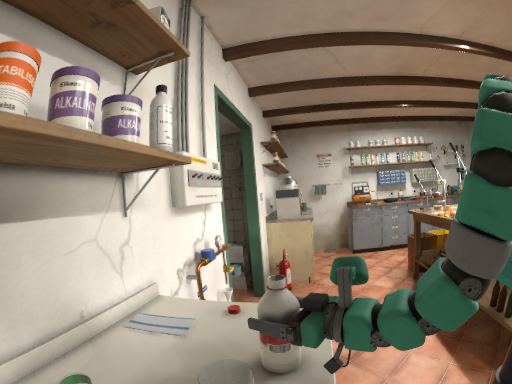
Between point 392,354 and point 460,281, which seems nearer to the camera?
point 460,281

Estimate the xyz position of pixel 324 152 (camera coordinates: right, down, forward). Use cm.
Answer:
(137.4, -79.2, 466.3)

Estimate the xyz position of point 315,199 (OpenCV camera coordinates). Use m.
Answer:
(1.187, 0.150, 4.712)

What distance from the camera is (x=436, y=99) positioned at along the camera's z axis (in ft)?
9.522

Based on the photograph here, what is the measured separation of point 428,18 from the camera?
1.204 metres

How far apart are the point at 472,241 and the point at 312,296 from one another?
0.260 m

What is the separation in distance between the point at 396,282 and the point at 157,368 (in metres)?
2.956

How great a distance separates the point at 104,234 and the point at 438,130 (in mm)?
5813

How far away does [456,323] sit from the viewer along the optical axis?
0.191 meters

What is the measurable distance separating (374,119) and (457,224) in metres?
4.525

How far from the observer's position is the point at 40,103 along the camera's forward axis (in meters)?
0.391

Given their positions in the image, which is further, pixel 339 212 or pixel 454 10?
pixel 339 212

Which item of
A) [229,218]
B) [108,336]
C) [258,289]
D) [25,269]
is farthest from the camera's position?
[229,218]

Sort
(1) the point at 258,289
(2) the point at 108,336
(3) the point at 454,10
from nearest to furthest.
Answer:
(2) the point at 108,336, (3) the point at 454,10, (1) the point at 258,289

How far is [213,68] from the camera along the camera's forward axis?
5.258 ft

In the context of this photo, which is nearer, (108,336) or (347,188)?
(108,336)

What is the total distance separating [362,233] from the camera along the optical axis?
3948mm

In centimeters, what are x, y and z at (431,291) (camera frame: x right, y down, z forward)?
(20.9, 11.9, 21.7)

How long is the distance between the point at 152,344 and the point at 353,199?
4.248 metres

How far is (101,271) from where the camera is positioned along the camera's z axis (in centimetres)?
57.3

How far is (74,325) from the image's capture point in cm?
42.9

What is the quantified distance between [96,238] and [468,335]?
2378 mm

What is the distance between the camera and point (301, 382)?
34.0cm
